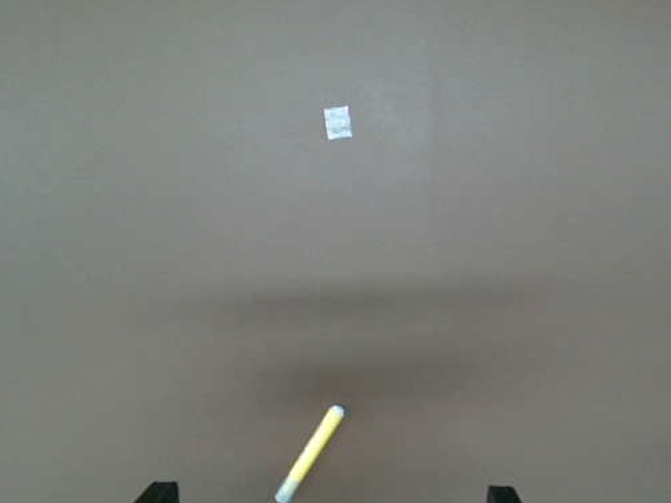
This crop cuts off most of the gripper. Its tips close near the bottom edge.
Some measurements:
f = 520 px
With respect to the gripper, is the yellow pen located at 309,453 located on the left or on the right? Left.
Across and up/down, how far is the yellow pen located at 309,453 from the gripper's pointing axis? Left 0.053 meters, down 0.144 meters.
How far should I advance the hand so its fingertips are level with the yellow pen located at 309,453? Around 0.398 meters.
